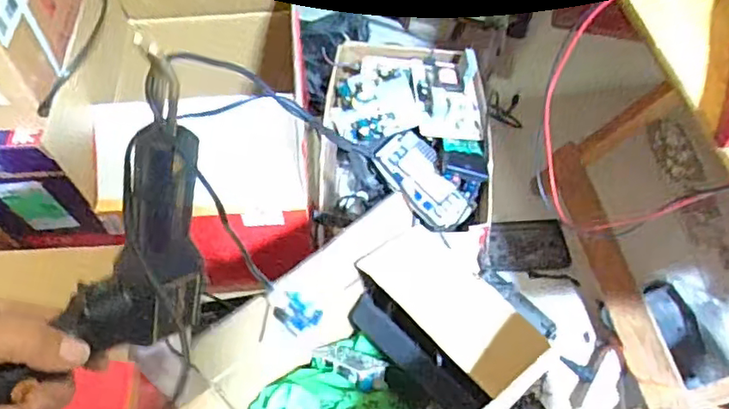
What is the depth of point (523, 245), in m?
1.065
